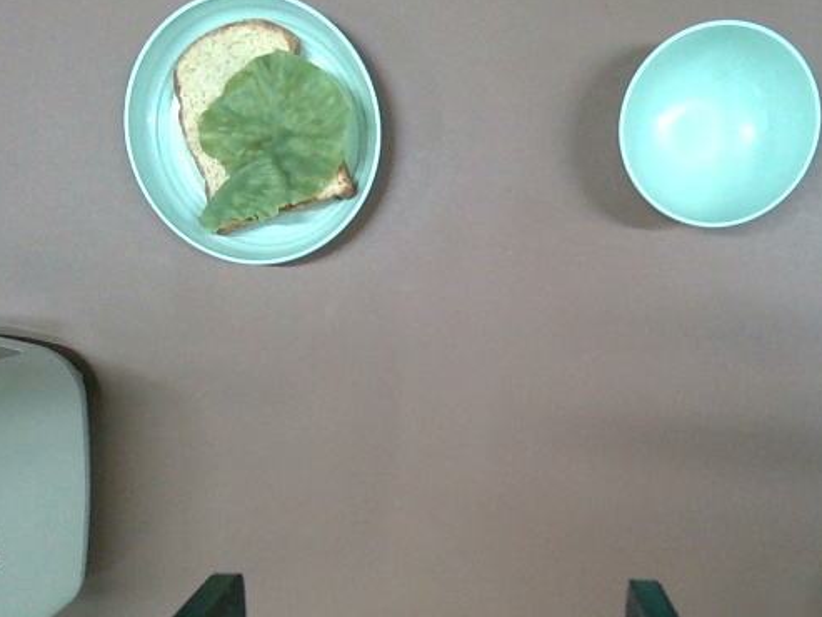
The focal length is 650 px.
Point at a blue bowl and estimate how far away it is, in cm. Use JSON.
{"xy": [722, 104], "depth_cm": 47.7}
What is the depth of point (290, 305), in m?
0.537
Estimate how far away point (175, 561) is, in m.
0.591
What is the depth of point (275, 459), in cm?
56.5
